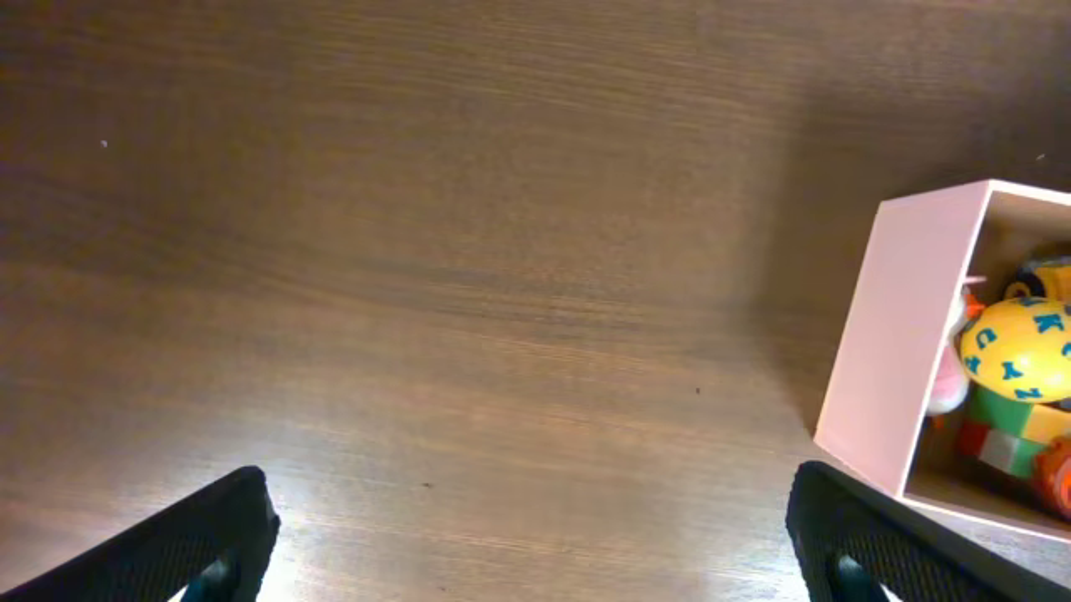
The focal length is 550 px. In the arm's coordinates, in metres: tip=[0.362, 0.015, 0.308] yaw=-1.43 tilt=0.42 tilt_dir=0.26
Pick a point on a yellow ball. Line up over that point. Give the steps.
Yellow ball: pixel (1016, 341)
Spot straight below the gripper: (559, 331)
Gap right in the image ≈ 0.271 m
Gap up in the image ≈ 0.004 m
Image right, in the arm's axes = (cos(yaw), sin(yaw)) = (cos(-1.43), sin(-1.43)) = (0.140, -0.990)
Image up, in the arm's axes = (-sin(yaw), cos(yaw)) = (0.990, 0.140)
Move = gap right × image right + gap up × image up = 0.271 × (0.140, -0.990) + 0.004 × (0.990, 0.140) = (0.042, -0.268) m
Goal = tip + move = (0.362, 0.015) + (0.042, -0.268) = (0.404, -0.253) m
Distance to move = √(0.042² + (-0.268)²) = 0.271 m
Lined up before the move (within 0.02 m)? 0.271 ≥ 0.02, so no
